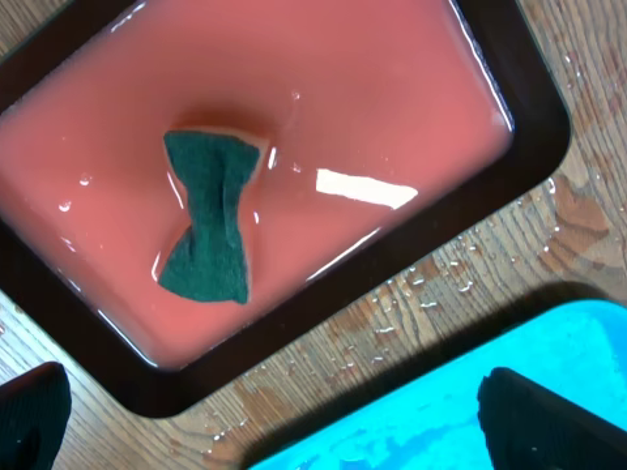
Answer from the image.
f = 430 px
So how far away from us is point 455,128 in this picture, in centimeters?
23.5 centimeters
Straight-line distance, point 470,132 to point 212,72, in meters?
0.140 meters
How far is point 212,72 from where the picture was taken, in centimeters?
20.9 centimeters
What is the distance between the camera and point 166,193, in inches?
8.8 inches
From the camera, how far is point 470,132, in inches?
9.3 inches
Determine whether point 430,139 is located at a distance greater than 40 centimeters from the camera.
no
